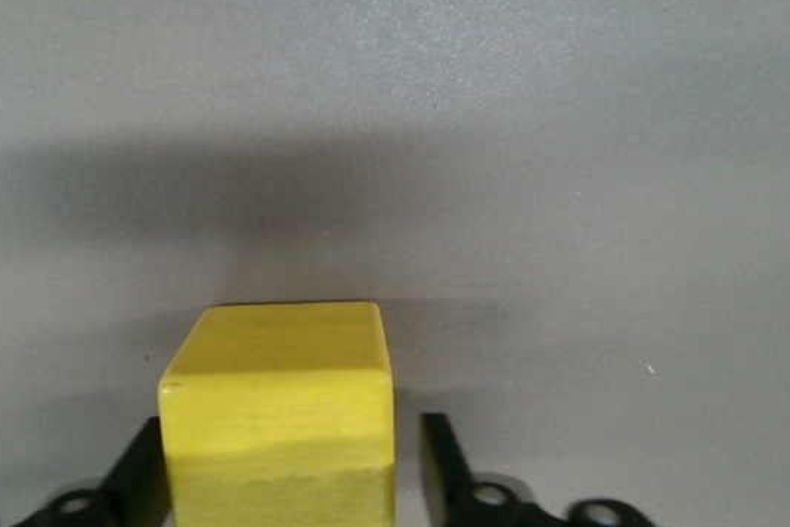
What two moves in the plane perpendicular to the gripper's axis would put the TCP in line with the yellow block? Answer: 2 millimeters to the left / 31 millimeters up
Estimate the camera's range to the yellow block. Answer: Around 118 millimeters
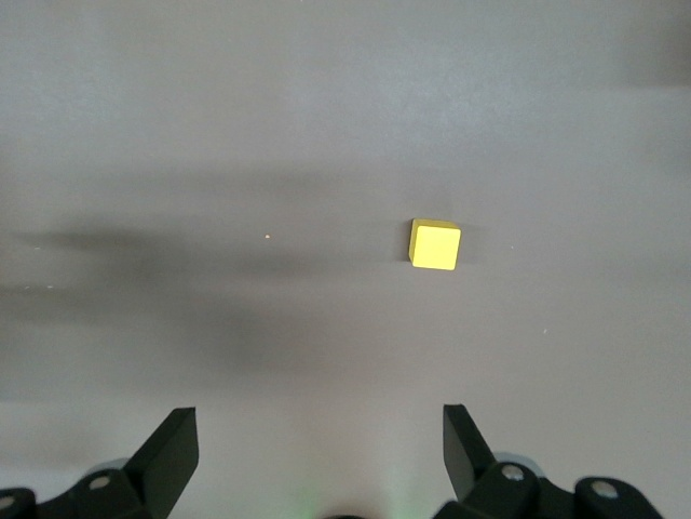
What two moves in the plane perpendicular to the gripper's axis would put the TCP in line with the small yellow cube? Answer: 114 millimeters to the right / 49 millimeters up
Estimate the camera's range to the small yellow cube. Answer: Around 478 millimeters
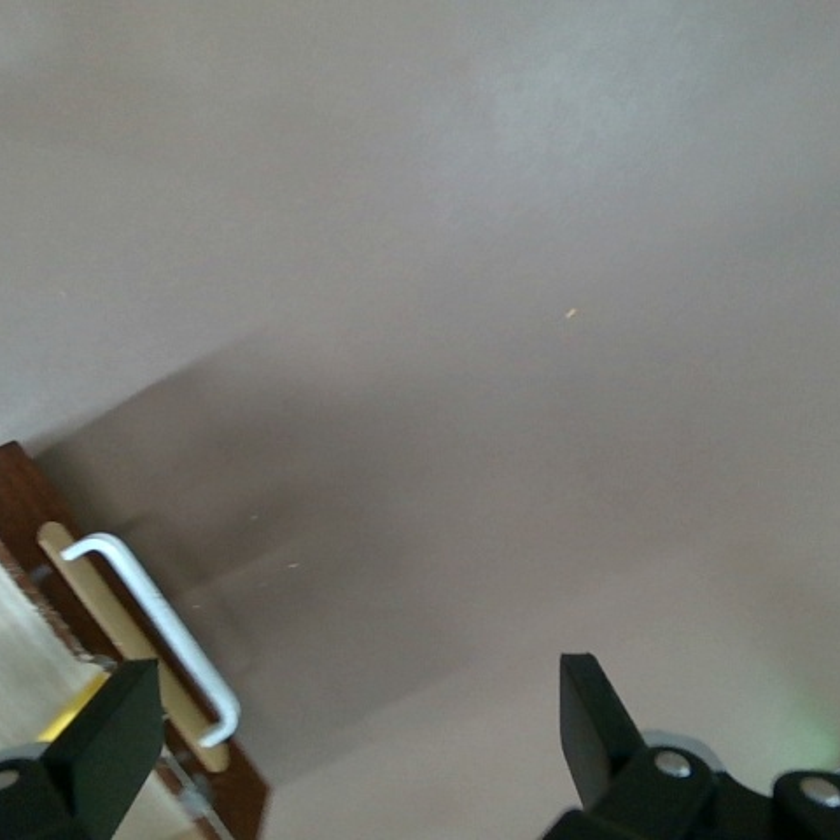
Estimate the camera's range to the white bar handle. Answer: Around 437 millimeters
